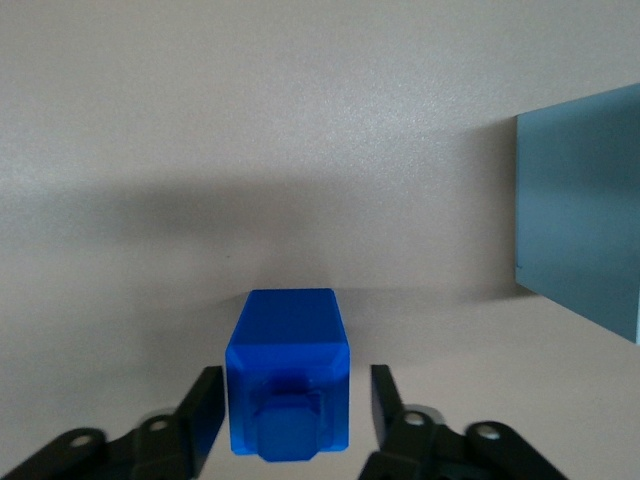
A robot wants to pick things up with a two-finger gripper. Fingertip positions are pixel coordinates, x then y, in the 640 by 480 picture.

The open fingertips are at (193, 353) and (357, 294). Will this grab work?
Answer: No

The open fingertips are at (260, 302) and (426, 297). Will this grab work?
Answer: No

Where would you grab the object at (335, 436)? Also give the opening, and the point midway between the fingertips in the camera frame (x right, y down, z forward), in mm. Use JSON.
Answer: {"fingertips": [[209, 382], [370, 376]], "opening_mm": 66, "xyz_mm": [-14, 57, 158]}

